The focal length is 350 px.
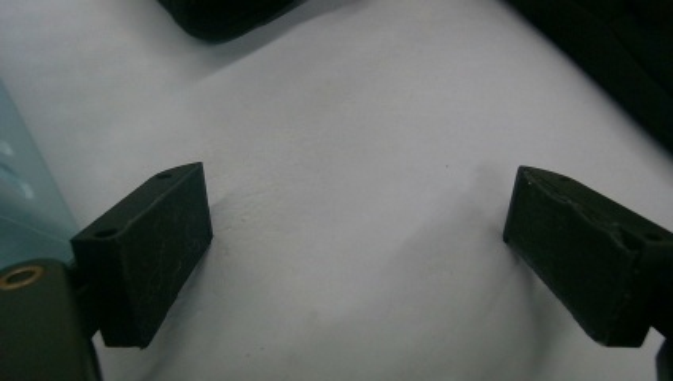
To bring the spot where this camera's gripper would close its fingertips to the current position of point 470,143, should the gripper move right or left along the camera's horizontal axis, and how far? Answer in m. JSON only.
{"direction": "right", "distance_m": 0.035}

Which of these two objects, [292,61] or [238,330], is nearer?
[238,330]

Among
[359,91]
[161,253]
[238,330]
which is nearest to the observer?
[161,253]

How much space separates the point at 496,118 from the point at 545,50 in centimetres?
4.3

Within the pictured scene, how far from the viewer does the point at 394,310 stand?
9.2 cm

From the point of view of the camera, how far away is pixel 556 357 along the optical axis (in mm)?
88

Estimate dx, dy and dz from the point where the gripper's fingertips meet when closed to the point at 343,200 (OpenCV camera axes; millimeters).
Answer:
(-8, 1, -6)

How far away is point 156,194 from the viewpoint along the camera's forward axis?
0.071 metres

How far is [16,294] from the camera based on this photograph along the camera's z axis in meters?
0.053

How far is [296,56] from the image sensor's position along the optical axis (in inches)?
5.12

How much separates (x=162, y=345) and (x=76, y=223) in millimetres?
46

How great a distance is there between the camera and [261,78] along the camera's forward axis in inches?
4.93

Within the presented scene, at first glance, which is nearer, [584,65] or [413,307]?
[413,307]

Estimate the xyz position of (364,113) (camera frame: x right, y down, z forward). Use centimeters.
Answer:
(1.0, -2.7, 12.0)

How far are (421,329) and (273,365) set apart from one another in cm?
3.9

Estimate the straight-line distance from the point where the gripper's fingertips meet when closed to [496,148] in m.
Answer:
0.047

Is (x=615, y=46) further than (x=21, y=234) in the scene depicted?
Yes

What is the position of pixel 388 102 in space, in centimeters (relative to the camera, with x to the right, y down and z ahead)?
(1.8, -3.1, 12.2)

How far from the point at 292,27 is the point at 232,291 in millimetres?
102

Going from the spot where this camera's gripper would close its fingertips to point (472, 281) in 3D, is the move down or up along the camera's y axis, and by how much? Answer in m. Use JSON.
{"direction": "down", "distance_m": 0.023}

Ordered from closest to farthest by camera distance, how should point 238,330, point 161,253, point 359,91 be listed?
point 161,253 < point 238,330 < point 359,91

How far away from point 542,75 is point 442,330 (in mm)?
104

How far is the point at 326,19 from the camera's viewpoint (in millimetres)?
139

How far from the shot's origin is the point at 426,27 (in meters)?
0.139

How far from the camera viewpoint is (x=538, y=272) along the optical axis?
80 millimetres

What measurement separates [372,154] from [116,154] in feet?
0.271

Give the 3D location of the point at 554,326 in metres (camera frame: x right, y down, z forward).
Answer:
(0.058, 0.036, 0.092)
